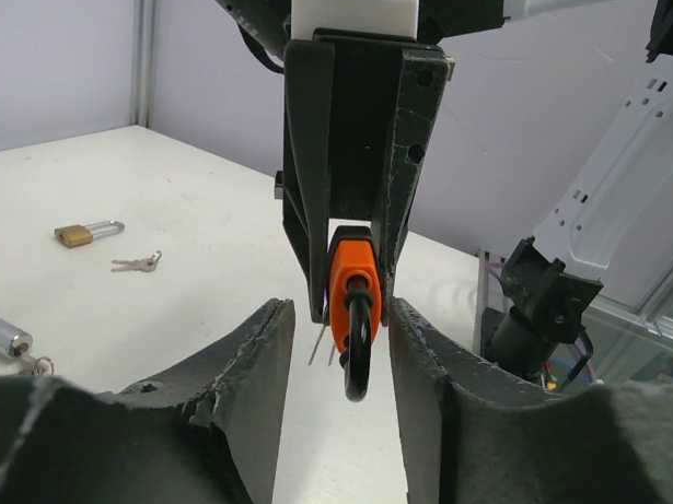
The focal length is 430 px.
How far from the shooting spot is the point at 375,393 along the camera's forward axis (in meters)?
0.405

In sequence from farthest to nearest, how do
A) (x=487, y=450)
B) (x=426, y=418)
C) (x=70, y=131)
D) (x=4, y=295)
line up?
1. (x=70, y=131)
2. (x=4, y=295)
3. (x=426, y=418)
4. (x=487, y=450)

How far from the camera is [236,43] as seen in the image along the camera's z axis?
2.509ft

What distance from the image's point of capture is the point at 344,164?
229mm

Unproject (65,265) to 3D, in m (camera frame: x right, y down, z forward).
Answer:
(-0.281, 0.014, 0.441)

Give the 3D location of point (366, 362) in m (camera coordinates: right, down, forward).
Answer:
(0.009, 0.035, 0.136)

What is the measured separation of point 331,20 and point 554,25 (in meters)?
0.563

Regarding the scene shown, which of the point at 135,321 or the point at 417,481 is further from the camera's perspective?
the point at 135,321

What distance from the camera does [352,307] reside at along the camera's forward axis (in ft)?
0.507

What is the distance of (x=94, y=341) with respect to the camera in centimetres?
36.8

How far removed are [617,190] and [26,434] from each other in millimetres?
442

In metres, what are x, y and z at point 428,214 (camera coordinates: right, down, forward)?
(0.167, -0.067, 0.779)

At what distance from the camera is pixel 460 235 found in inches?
30.62

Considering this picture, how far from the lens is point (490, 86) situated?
2.184ft

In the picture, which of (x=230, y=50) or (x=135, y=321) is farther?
(x=230, y=50)

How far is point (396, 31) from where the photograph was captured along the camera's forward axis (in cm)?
19.8

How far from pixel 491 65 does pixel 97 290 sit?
619 millimetres

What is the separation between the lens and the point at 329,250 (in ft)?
0.646

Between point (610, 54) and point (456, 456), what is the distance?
2.375 feet

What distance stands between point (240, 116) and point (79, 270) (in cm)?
47.4

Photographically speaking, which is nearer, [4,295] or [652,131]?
[652,131]

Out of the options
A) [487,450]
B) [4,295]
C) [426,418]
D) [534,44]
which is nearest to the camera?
[487,450]

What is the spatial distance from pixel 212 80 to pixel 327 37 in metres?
0.698
